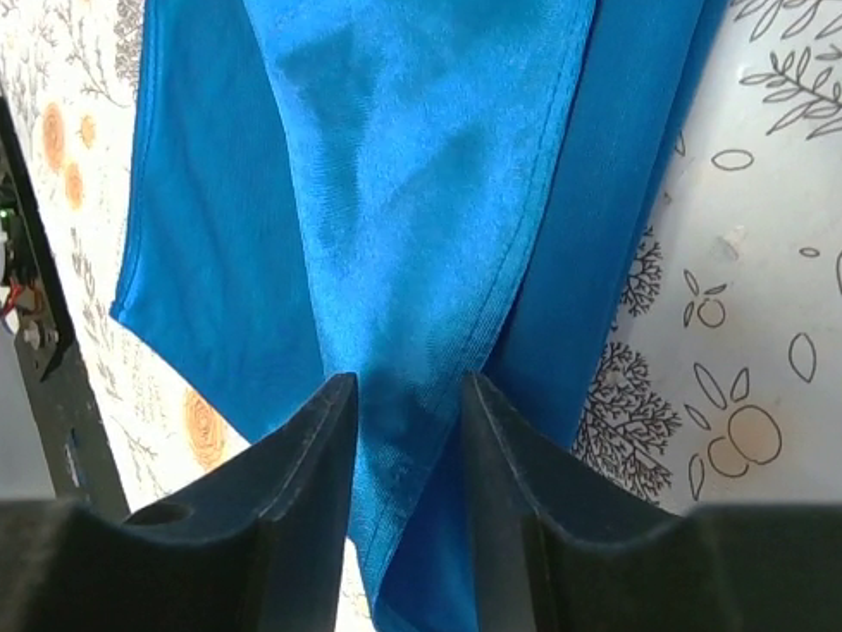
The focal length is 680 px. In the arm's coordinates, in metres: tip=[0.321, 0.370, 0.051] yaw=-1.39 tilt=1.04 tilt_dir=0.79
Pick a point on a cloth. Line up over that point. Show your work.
Cloth: pixel (362, 61)
Going straight down, the gripper lands at: (455, 378)
Error right in the image ≈ -0.037 m
Error up in the image ≈ 0.081 m
Image right, in the arm's axes = (cos(yaw), sin(yaw)) = (cos(-1.39), sin(-1.39)) = (0.180, -0.984)
Image up, in the arm's axes = (-sin(yaw), cos(yaw)) = (0.984, 0.180)
Move = error right · image right + error up · image up = -0.037 · (0.180, -0.984) + 0.081 · (0.984, 0.180) = (0.073, 0.051) m
New position = tip + move = (0.321, 0.370) + (0.073, 0.051) = (0.394, 0.421) m
Distance to move = √(0.073² + 0.051²) = 0.089 m
Lined up before the move (within 0.02 m)? 0.089 ≥ 0.02, so no
